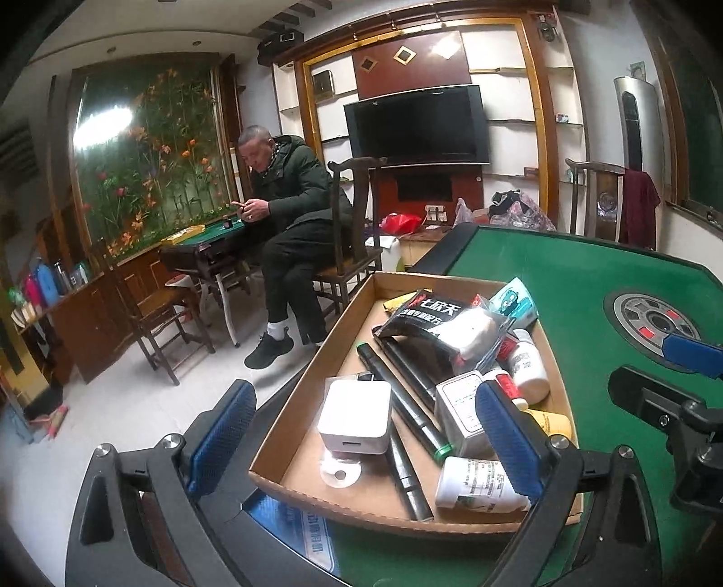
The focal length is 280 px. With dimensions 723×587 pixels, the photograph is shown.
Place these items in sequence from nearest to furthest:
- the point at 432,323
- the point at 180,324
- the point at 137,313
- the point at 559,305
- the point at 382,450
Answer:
the point at 382,450, the point at 432,323, the point at 559,305, the point at 137,313, the point at 180,324

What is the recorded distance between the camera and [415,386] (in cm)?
22.3

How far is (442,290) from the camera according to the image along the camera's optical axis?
34.4 centimetres

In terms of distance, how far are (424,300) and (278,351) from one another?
1.24 meters

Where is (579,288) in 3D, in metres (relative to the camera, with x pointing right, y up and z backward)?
(0.339, 0.028, -0.336)

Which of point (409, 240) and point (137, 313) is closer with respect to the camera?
point (137, 313)

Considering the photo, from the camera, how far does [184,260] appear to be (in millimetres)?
1334

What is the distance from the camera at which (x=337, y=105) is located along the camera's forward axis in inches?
85.65

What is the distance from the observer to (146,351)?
141.6cm

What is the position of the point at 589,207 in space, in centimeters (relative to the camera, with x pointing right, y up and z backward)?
(162.8, 71.3, -140.0)

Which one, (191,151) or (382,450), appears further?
(191,151)

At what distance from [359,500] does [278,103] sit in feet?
10.65

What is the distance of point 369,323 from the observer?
31.5cm

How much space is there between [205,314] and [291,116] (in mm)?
2153

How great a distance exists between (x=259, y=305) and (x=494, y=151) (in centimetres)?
224.9

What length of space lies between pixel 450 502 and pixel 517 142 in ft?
7.73

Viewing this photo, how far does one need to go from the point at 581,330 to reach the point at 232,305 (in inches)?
92.61

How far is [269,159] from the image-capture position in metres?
1.18

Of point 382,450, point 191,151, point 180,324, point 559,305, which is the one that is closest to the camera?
point 382,450

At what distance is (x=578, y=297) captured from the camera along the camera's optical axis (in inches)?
12.50

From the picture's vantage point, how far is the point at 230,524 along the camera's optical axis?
0.432 feet

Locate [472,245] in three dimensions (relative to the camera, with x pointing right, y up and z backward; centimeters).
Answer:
(23.7, 13.1, -55.3)
